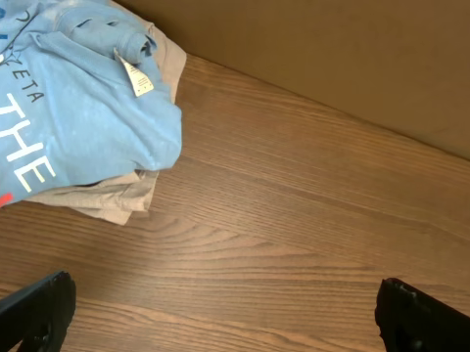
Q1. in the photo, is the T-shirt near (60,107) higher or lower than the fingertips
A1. Higher.

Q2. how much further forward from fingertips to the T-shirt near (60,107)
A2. 24.4 centimeters.

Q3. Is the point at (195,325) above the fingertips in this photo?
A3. No.

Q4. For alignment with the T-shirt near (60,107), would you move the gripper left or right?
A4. Left.

